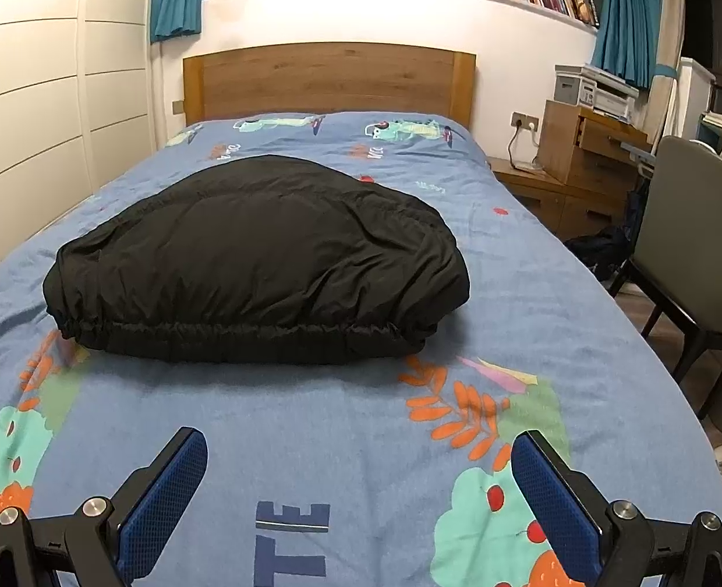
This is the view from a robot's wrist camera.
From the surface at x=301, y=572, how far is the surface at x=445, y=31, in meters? 2.1 meters
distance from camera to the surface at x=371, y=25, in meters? 1.5 meters
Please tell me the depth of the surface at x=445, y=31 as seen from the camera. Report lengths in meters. 1.5 meters
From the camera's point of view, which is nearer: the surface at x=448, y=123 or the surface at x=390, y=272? the surface at x=390, y=272
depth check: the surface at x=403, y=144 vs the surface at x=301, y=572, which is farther the surface at x=403, y=144
